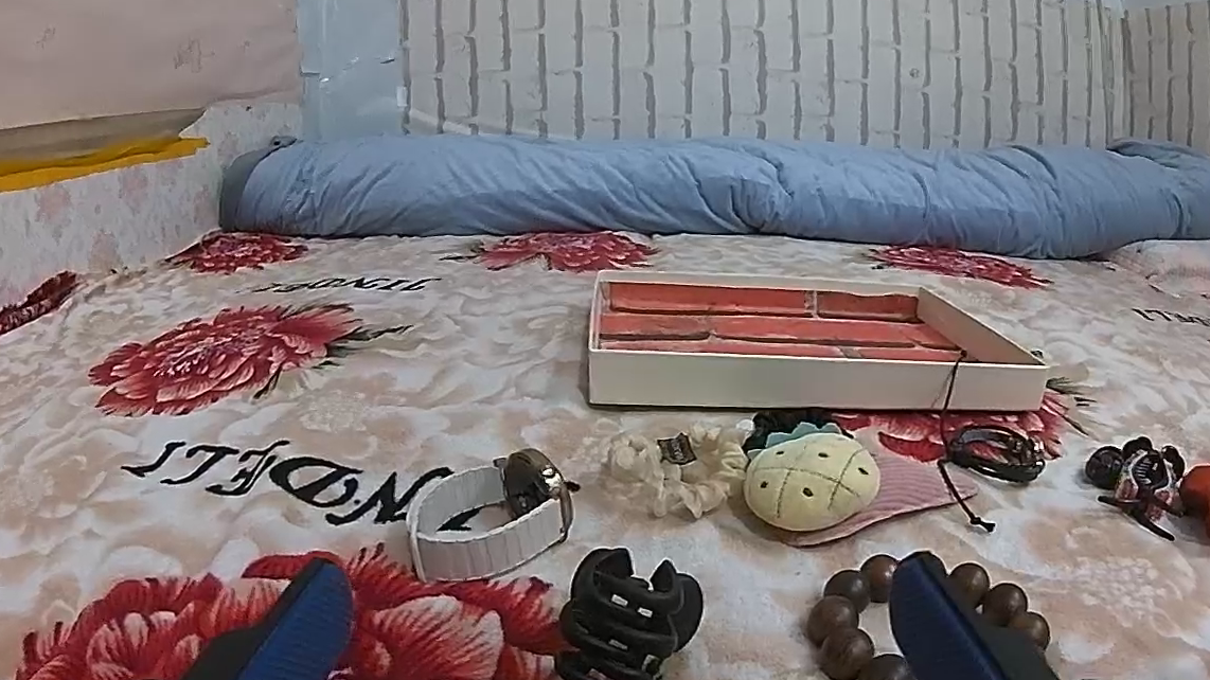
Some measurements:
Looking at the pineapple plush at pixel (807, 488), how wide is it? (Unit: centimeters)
Approx. 6.1 cm

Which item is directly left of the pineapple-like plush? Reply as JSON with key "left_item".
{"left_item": "cream scrunchie"}

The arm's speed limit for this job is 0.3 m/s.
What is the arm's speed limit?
The arm's speed limit is 0.3 m/s.

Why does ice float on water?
Ice floats because it is less dense than liquid water.

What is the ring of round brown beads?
a beaded bracelet

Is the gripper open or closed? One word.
Open

